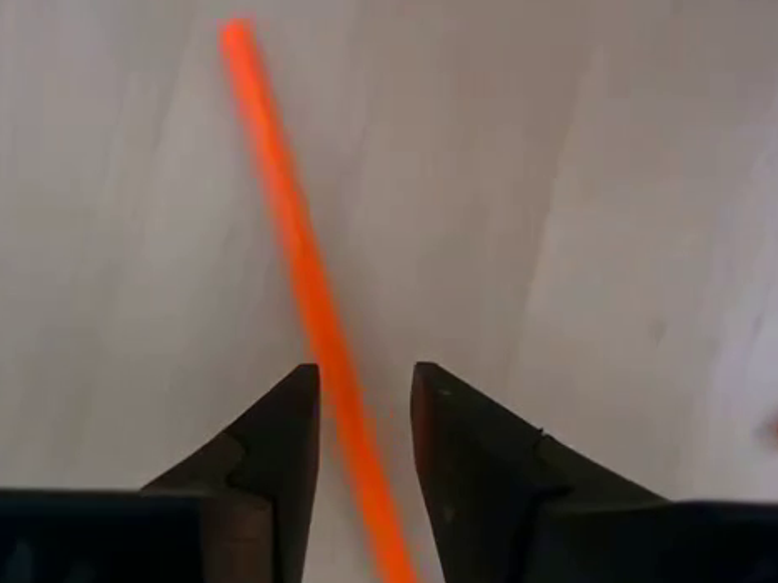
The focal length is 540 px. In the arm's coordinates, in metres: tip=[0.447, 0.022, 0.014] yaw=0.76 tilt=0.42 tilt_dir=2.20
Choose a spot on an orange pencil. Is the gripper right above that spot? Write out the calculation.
Orange pencil: at (237, 35)
Where the gripper would land: (354, 384)
Offset right in the image ≈ -0.027 m
Offset up in the image ≈ 0.081 m
Image right, in the arm's axes = (cos(yaw), sin(yaw)) = (cos(0.76), sin(0.76)) = (0.725, 0.689)
Image up, in the arm's axes = (-sin(yaw), cos(yaw)) = (-0.689, 0.725)
Move = offset right × image right + offset up × image up = -0.027 × (0.725, 0.689) + 0.081 × (-0.689, 0.725) = (-0.075, 0.040) m
Target = tip + move = (0.447, 0.022) + (-0.075, 0.040) = (0.372, 0.062) m
Distance to move = √((-0.075)² + 0.040²) = 0.085 m
Lined up (within 0.02 m)? 0.085 ≥ 0.02, so no
